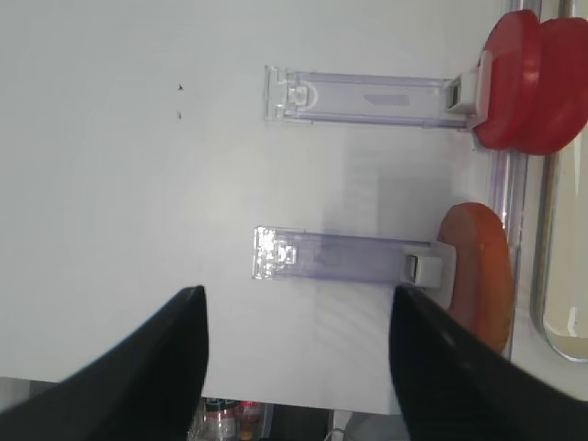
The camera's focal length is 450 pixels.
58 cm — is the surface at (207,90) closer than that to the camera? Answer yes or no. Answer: Yes
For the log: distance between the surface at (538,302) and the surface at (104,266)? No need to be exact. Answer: 32 cm
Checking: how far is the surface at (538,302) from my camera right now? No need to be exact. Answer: 32 cm
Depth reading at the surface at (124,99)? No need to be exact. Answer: 33 cm
